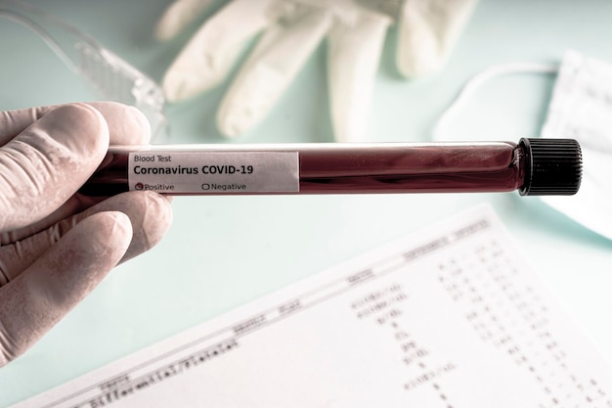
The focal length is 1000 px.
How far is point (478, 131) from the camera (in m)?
0.42
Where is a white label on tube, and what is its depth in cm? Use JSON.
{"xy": [214, 172], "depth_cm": 30.8}
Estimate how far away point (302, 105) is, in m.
0.42
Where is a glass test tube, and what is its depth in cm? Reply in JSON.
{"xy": [342, 169], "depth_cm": 31.2}
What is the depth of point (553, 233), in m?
0.39
